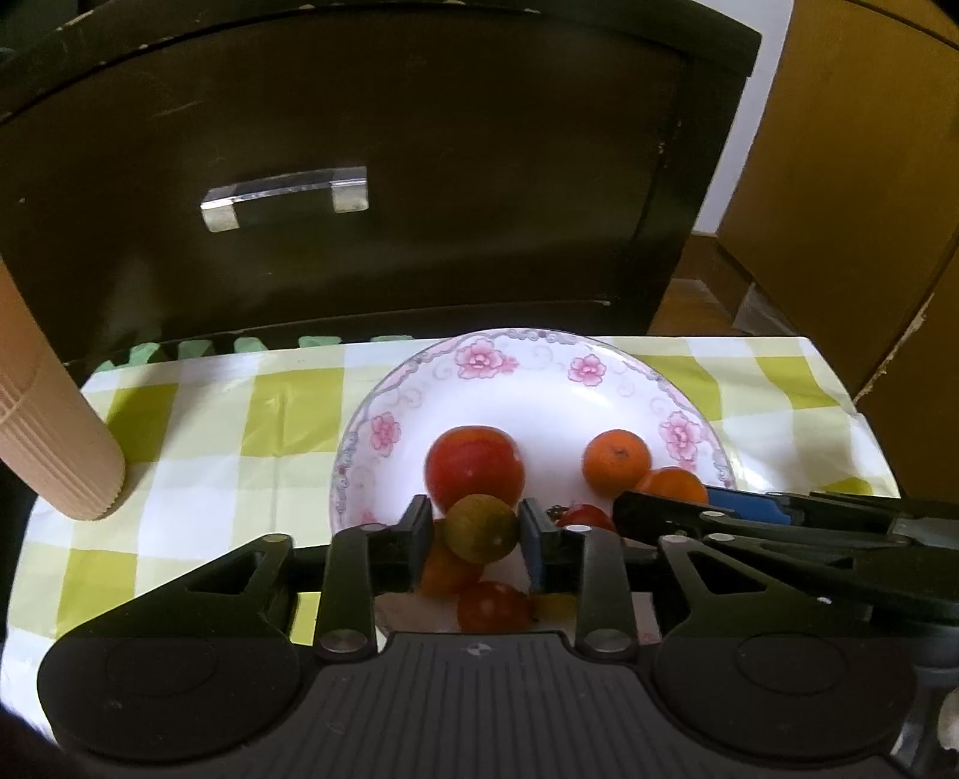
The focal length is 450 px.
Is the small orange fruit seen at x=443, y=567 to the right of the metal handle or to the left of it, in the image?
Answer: right
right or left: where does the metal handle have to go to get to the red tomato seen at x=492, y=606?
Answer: right
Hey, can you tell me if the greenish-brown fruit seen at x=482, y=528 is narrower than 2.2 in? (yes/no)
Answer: yes
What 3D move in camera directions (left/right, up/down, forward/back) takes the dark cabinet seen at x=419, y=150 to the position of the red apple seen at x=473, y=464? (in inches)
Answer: 1.2 in right; 6.4 in down; 1.5 in back
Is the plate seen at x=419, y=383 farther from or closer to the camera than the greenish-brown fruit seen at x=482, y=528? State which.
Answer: farther
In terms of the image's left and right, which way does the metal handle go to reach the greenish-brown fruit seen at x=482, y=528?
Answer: right
